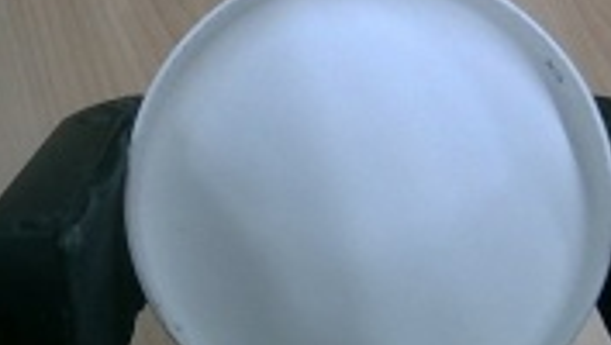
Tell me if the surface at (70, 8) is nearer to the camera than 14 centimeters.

No

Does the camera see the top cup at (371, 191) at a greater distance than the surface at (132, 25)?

No

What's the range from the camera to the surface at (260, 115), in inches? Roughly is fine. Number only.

3

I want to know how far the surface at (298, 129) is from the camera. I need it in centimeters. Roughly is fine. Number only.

8

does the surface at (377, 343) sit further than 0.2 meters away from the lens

No

